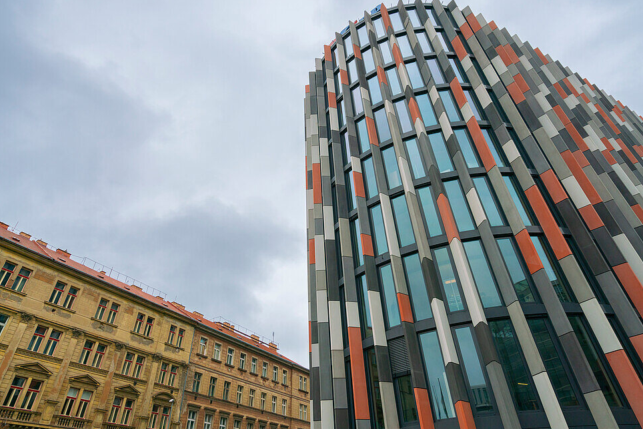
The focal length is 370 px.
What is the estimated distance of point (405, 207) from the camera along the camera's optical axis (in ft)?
71.0

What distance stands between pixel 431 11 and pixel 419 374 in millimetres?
29681

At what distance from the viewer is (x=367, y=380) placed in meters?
17.9

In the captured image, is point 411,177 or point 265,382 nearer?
point 411,177

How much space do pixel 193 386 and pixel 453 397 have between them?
29572mm

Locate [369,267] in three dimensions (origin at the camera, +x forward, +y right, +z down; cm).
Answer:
(2031, 263, 296)

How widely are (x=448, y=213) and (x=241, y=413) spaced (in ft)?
108

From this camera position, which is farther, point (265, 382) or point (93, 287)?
point (265, 382)

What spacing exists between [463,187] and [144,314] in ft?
103

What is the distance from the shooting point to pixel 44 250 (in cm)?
3229

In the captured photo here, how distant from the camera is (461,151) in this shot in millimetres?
21525

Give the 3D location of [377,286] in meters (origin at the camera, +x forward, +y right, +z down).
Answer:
(19.73, 2.99, 3.88)

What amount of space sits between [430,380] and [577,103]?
80.9ft

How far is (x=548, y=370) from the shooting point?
14.5 metres

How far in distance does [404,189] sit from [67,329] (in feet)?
93.0

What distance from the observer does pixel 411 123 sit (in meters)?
24.3

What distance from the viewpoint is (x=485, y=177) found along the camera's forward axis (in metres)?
20.4

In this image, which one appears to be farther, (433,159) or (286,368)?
(286,368)

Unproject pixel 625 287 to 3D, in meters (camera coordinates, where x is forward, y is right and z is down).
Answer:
(15.65, 12.86, 3.08)

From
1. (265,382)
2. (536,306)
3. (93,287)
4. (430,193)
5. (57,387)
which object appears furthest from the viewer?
(265,382)

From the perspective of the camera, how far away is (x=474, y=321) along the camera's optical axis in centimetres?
1578

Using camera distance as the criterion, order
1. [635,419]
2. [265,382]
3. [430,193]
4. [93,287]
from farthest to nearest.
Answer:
1. [265,382]
2. [93,287]
3. [430,193]
4. [635,419]

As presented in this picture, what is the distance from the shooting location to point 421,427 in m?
14.4
